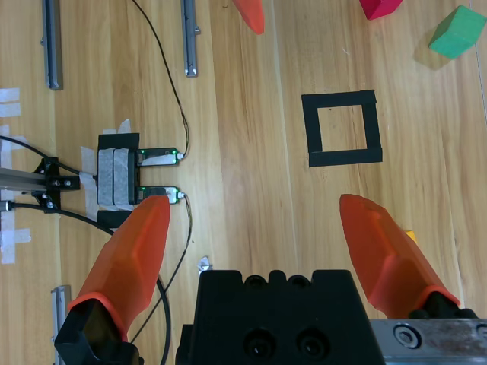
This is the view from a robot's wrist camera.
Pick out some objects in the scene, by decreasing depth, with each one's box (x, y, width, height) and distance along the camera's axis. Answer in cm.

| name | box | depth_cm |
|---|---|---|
| black square tape outline | [301, 90, 82, 77] | 41.4 |
| green block | [429, 5, 58, 54] | 38.0 |

